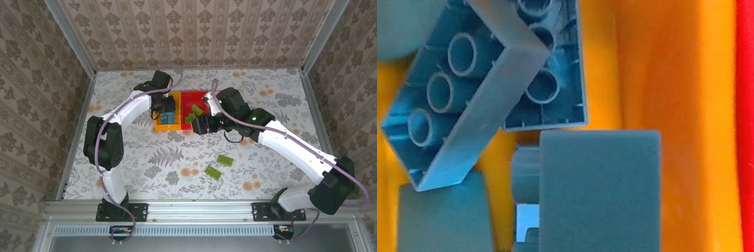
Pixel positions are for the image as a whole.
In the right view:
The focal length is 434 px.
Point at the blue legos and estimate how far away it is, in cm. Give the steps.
Location: (464, 91)
Opposite edges: (412, 182), (510, 4)
Size in pixels = √((510 - 412)² + (182 - 4)²) = 203 px
True size ≈ 6.9 cm
Distance from the camera = focal length · true size / size in pixels = 434 · 6.9 / 203 = 14.8 cm
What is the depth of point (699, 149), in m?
0.119
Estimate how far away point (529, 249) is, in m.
0.073
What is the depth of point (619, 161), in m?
0.067
